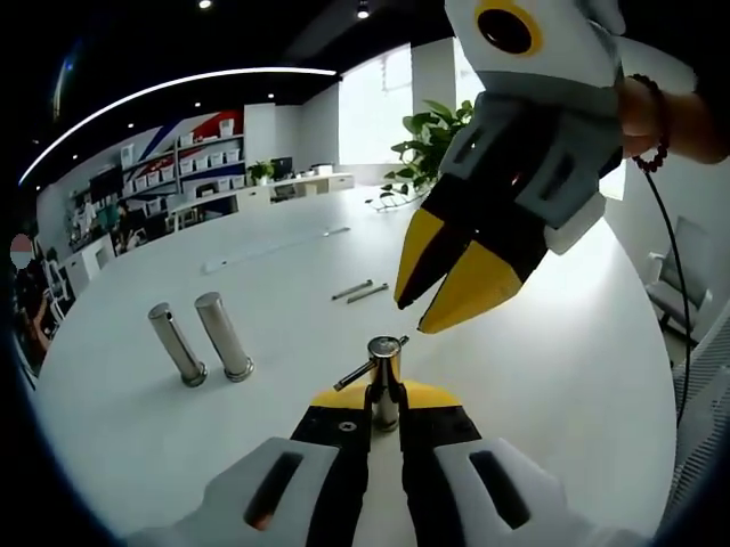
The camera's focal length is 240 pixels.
Q1. From the camera's point of view, which is nearer: point (420,112) or point (232,181)?
A1. point (420,112)

Q2. Taking depth into account, what's the distance between point (516,329) and point (522,341)?
A2. ~16 mm

Q3. Is distance camera to point (294,146) smaller than 7000 mm? Write 1 for yes and 0 for no.
A3. 1

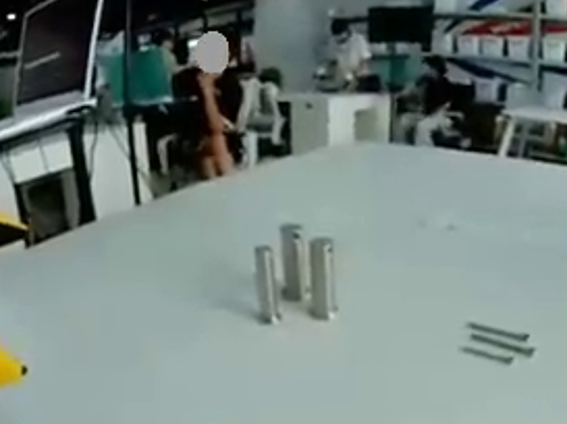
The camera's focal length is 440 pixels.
Q4. From the camera's point of view, which is nearer: point (374,100) or point (524,233)?
A4. point (524,233)

Q5. Taking depth into account, what's the distance between point (19,265) and point (385,248)?
A5. ~464 mm

Q6. Is distance camera to point (403,337) smaller than 200 mm? Write 1 for yes and 0 for no.
A6. 0

